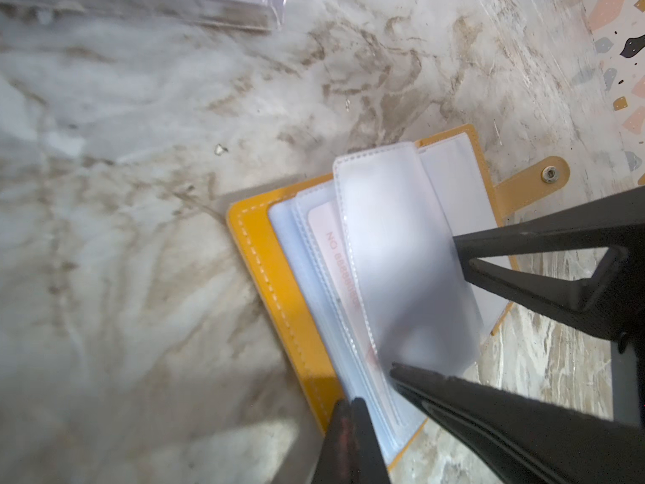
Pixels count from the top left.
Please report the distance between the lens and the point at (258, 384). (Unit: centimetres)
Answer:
Around 8.8 cm.
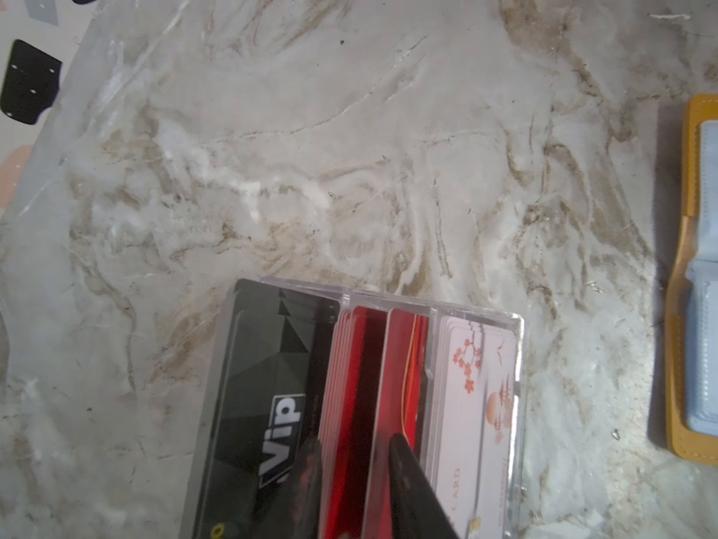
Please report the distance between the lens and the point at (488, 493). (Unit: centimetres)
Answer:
Around 12.3 cm.
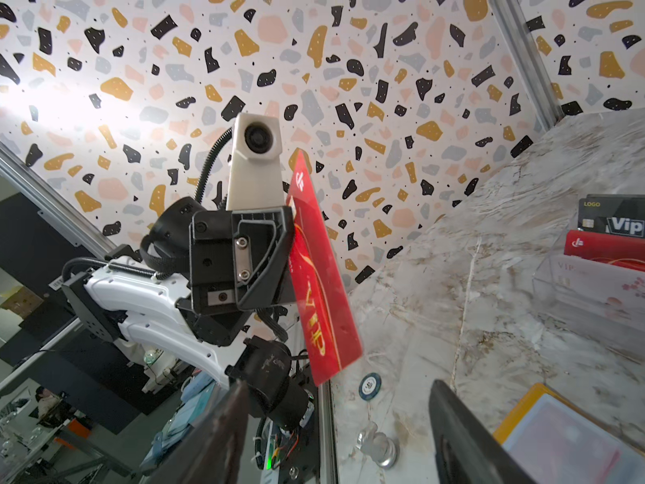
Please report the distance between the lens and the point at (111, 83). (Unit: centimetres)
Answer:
Around 60.8 cm.
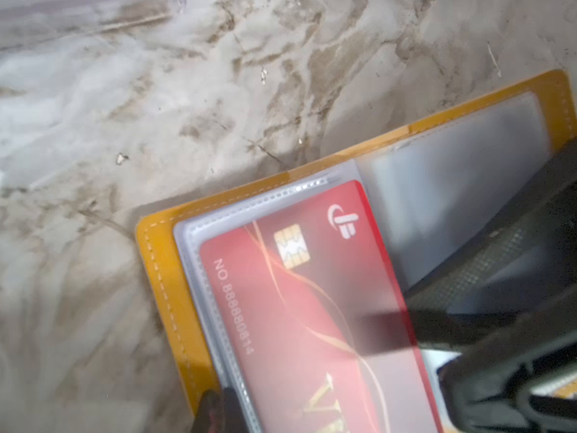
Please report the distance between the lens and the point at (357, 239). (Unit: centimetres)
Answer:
Around 10.6 cm.
